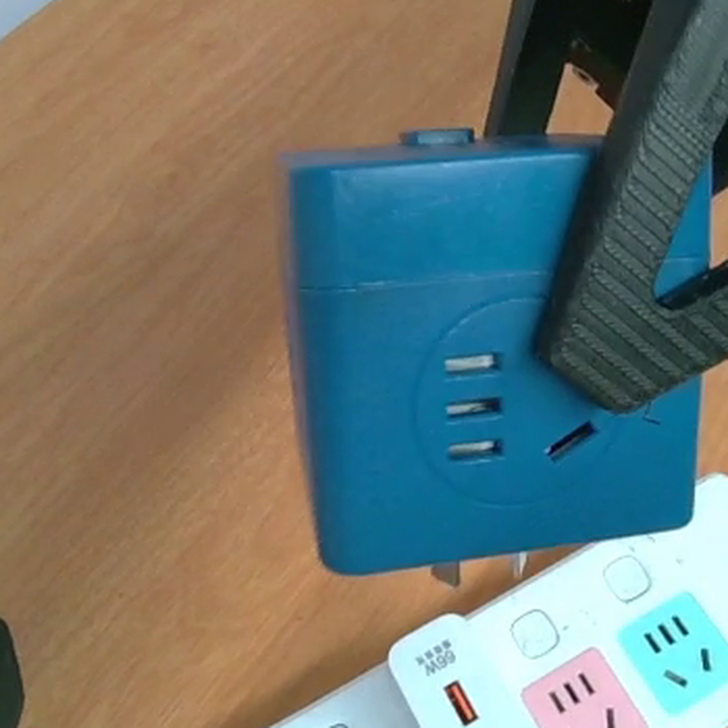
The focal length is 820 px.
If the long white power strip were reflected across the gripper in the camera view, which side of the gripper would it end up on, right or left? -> Left
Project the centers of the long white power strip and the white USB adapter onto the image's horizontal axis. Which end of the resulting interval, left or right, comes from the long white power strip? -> Right
